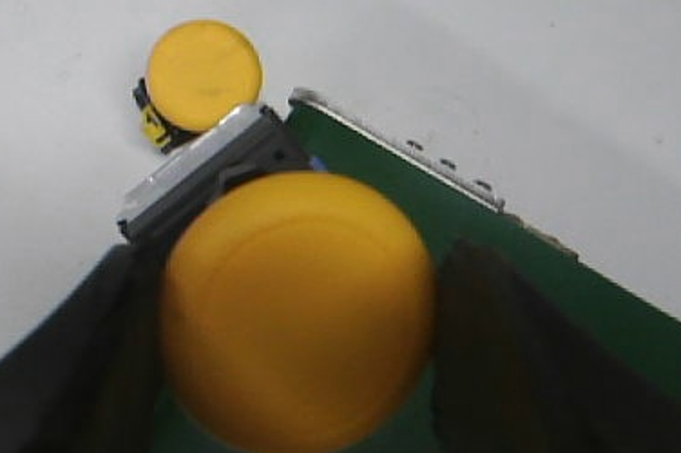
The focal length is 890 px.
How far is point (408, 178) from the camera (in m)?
0.300
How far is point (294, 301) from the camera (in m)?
0.118
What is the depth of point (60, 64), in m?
0.355
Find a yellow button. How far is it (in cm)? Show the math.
Pixel: (301, 289)
Endpoints: (162, 315), (431, 315)
Size in the image = 431 - 162 = 269 px
True size: about 3.7 cm
Distance = focal length * true size / size in the image = 890 * 3.7 / 269 = 12.2 cm
